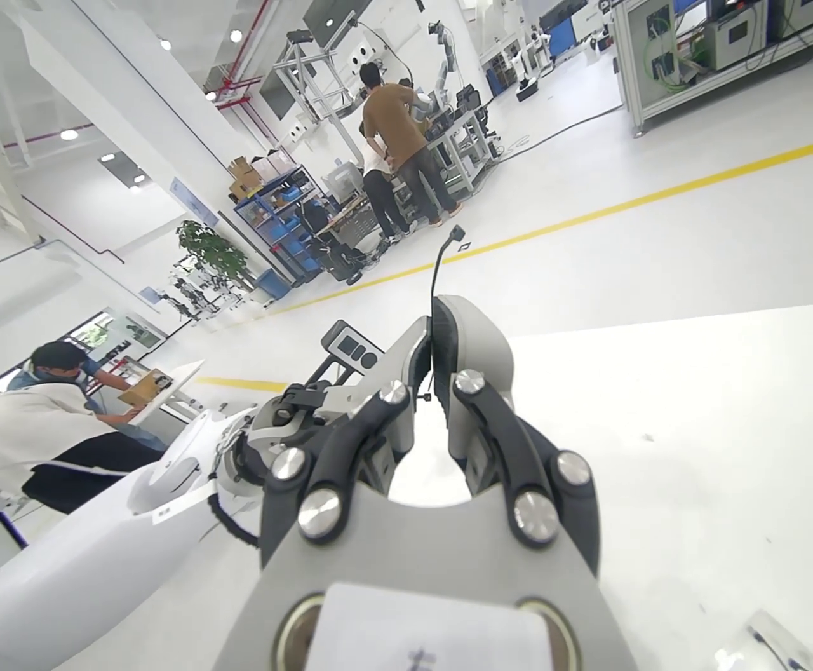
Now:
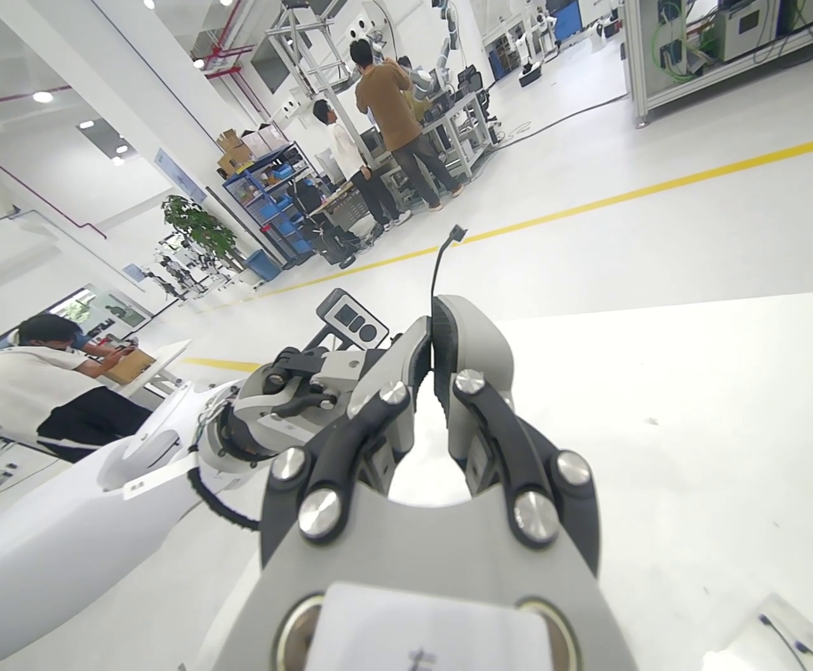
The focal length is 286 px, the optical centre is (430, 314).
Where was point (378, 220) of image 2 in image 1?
[385, 233]
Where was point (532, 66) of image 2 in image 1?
[529, 81]
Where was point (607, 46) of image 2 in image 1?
[601, 59]
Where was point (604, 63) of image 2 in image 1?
[600, 74]
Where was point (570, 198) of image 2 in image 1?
[570, 208]
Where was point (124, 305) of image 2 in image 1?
[140, 327]
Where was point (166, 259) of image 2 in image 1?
[180, 281]
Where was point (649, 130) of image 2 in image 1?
[646, 139]
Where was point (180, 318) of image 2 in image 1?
[193, 337]
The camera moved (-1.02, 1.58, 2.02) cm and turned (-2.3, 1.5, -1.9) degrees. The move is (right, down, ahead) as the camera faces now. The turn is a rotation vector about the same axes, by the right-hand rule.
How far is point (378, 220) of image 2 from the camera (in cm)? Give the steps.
In image 1: (385, 233)
Lens distortion: small
With the camera's turn undone = (385, 233) rotated by (2.3, -1.5, 1.9) degrees = (380, 218)
Disparity in x = 380 - 378 = 2 px, too small to triangulate
Depth: about 381.7 cm
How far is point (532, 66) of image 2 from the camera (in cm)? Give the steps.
In image 1: (529, 81)
Lens distortion: small
With the camera's turn undone = (529, 81) rotated by (2.3, -1.5, 1.9) degrees = (532, 67)
Disparity in y = 67 - 66 = 1 px, too small to triangulate
Depth: about 509.9 cm
